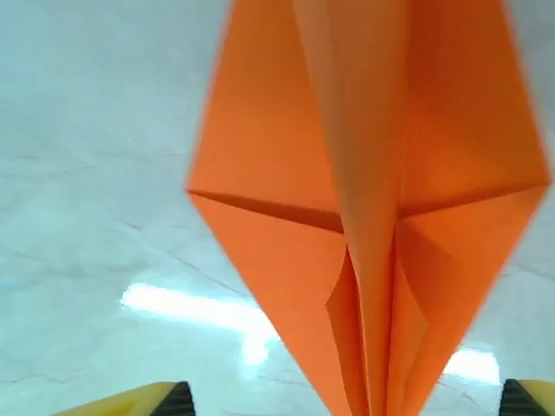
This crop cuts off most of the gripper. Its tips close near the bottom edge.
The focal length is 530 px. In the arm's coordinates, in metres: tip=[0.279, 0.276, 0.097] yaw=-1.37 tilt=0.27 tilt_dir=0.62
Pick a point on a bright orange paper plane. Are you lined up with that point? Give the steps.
Bright orange paper plane: pixel (407, 118)
Going straight down, the gripper lands at: (373, 259)
Gap right in the picture ≈ 0.011 m
Gap up in the picture ≈ 0.048 m
Picture right, in the arm's axes = (cos(yaw), sin(yaw)) = (cos(-1.37), sin(-1.37)) = (0.199, -0.980)
Picture up, in the arm's axes = (-sin(yaw), cos(yaw)) = (0.980, 0.199)
Move = gap right × picture right + gap up × picture up = 0.011 × (0.199, -0.980) + 0.048 × (0.980, 0.199) = (0.049, -0.001) m
Goal = tip + move = (0.279, 0.276) + (0.049, -0.001) = (0.328, 0.275) m
Distance to move = √(0.049² + (-0.001)²) = 0.049 m
Lined up (within 0.02 m)? 0.049 ≥ 0.02, so no
